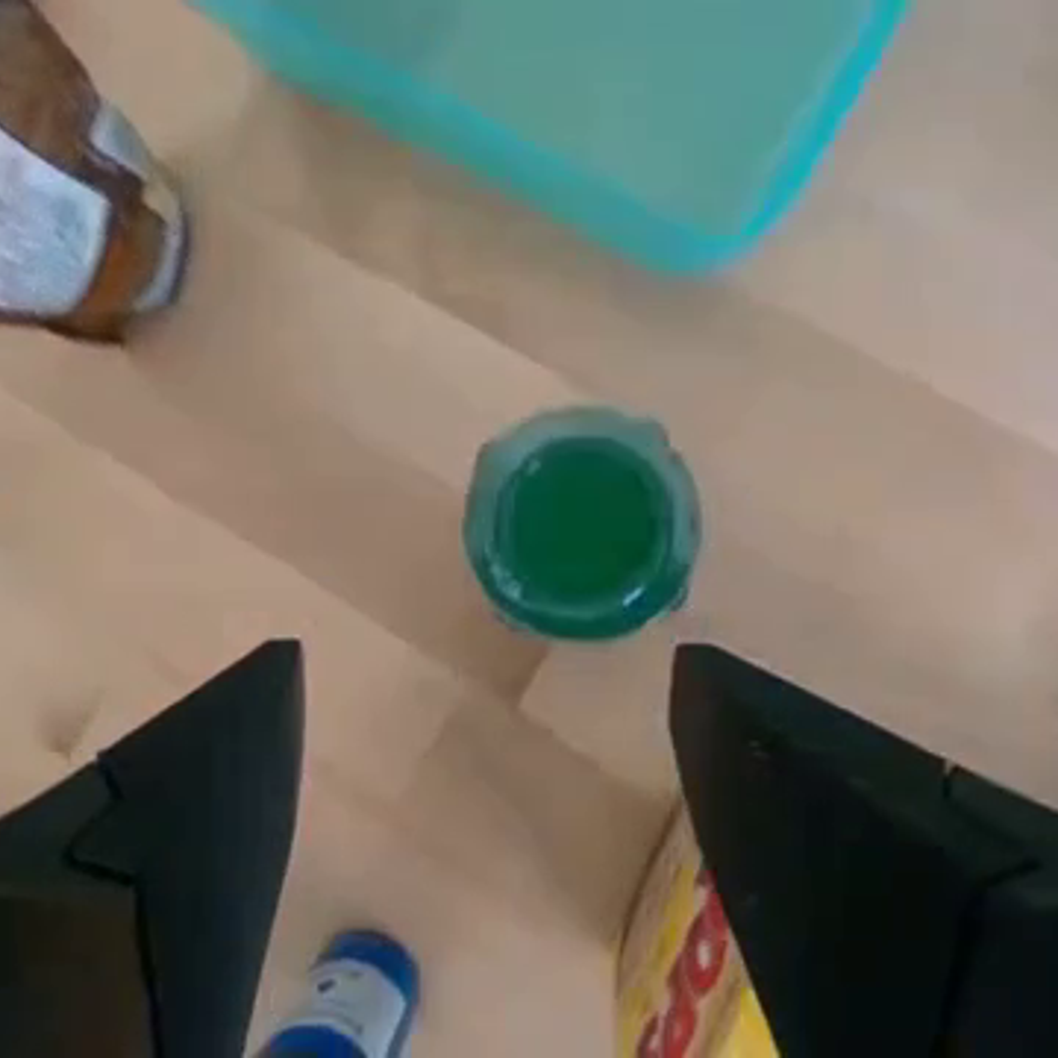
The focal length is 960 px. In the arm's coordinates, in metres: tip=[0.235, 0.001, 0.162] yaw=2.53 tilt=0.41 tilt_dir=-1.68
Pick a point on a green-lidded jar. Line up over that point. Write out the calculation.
Green-lidded jar: at (580, 530)
Spot straight below the gripper: (542, 621)
Error right in the picture ≈ 0.007 m
Error up in the picture ≈ 0.017 m
Picture right, in the arm's axes = (cos(yaw), sin(yaw)) = (cos(2.53), sin(2.53)) = (-0.819, 0.574)
Picture up, in the arm's axes = (-sin(yaw), cos(yaw)) = (-0.574, -0.819)
Move = error right * picture right + error up * picture up = 0.007 * (-0.819, 0.574) + 0.017 * (-0.574, -0.819) = (-0.015, -0.010) m
New position = tip + move = (0.235, 0.001) + (-0.015, -0.010) = (0.220, -0.009) m
Length of the move = sqrt((-0.015)^2 + (-0.010)^2) = 0.018 m
Already lined up (within 0.02 m)? 0.018 < 0.02, so yes
